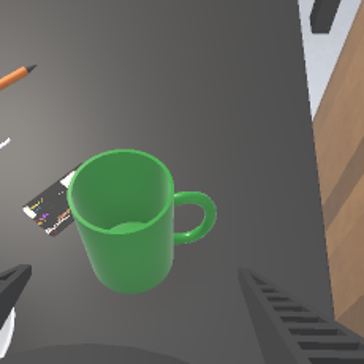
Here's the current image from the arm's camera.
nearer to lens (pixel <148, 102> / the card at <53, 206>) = card at <53, 206>
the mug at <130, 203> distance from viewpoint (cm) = 36.3
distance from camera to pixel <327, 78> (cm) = 206.6
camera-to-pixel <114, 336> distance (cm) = 31.9
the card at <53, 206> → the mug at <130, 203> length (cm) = 9.6
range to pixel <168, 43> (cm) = 58.7
